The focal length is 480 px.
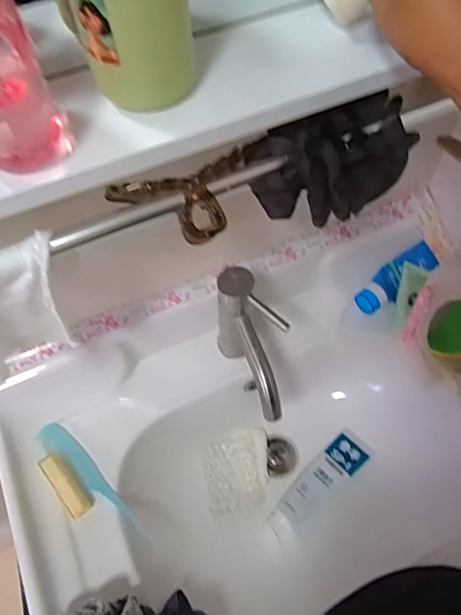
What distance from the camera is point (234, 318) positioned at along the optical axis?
0.598 m

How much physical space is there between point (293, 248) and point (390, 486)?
1.269 feet

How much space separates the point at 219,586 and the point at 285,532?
0.118 metres

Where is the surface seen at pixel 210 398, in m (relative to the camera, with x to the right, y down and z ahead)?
(-0.032, 0.147, 0.776)

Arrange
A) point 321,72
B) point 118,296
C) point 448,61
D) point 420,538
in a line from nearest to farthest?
point 448,61
point 321,72
point 118,296
point 420,538

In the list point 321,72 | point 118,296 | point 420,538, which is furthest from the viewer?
point 420,538

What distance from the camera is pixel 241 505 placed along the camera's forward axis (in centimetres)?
73.3

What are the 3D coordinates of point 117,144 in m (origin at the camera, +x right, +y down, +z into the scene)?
(-0.075, -0.108, 0.318)

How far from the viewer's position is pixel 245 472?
0.751 metres

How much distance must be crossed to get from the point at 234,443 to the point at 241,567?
0.177 m

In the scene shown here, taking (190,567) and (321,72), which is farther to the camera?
(190,567)

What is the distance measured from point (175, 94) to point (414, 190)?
506 mm

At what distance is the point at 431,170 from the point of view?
2.371ft

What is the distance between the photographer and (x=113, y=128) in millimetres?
325

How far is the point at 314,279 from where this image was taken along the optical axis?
724 millimetres

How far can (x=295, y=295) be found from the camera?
723mm

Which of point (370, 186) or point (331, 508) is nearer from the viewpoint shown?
point (370, 186)

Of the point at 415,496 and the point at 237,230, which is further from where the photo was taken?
the point at 415,496

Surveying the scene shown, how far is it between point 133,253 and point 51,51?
274 mm

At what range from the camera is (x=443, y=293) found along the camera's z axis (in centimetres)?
65.5

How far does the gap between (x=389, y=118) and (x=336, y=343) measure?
0.415 m

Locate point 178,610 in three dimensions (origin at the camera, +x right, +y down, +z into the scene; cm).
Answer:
(-6.0, 35.1, 55.5)

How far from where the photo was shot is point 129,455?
668mm
